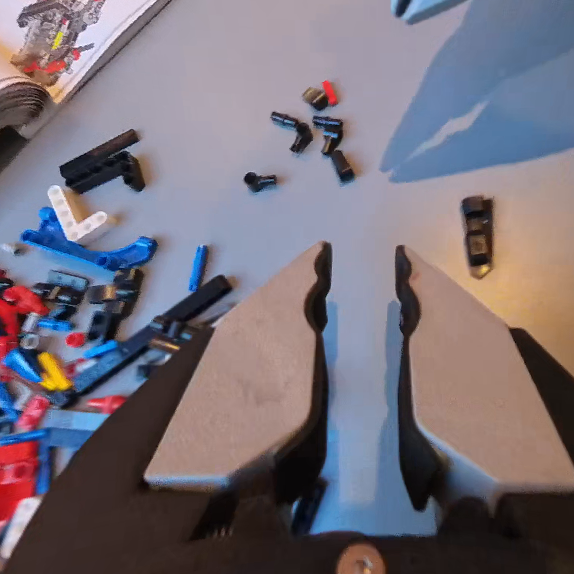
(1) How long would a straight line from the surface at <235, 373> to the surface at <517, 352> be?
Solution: 5.9 cm.
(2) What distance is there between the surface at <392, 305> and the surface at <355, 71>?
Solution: 13.6 cm.
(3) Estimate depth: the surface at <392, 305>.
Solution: 18.4 cm.
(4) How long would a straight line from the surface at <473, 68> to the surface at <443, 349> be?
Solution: 18.8 cm.
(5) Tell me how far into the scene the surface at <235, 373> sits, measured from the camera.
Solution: 8.6 cm.
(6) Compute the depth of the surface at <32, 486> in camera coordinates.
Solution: 21.1 cm.
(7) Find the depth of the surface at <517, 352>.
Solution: 7.9 cm.
